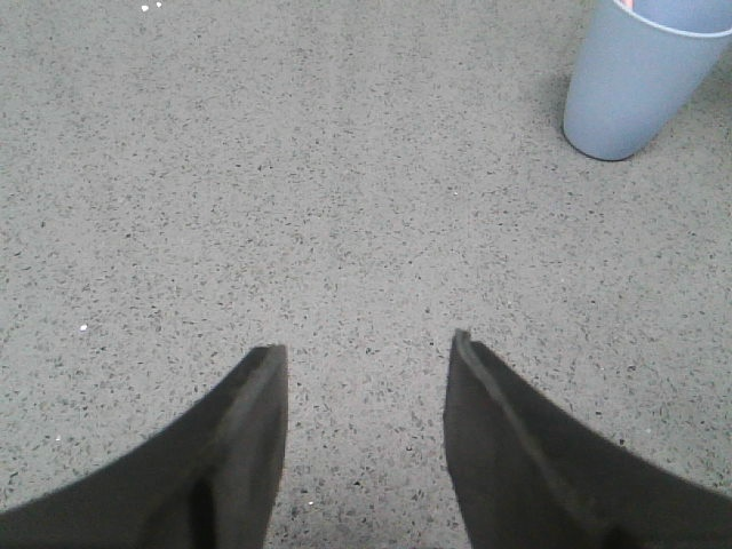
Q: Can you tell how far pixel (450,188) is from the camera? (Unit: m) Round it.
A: Pixel (450,188) sits about 0.36 meters away.
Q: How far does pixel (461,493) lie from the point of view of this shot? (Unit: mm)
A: Its depth is about 106 millimeters.
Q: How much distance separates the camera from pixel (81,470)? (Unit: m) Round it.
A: Depth: 0.25 meters.
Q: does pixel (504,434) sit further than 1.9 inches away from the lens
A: Yep
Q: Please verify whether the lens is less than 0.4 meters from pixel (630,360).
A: Yep
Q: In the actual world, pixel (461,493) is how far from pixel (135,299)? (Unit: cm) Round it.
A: roughly 24 centimeters
